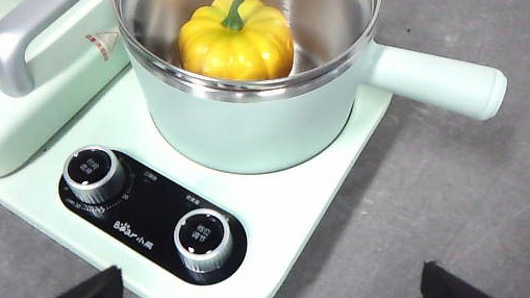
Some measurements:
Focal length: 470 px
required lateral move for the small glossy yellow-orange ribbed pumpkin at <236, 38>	left
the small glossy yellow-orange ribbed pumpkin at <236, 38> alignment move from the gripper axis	left by 0.9in; up by 1.5in
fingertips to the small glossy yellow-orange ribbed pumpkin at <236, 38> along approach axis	8.6in
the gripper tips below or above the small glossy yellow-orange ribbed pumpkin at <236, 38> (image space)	below
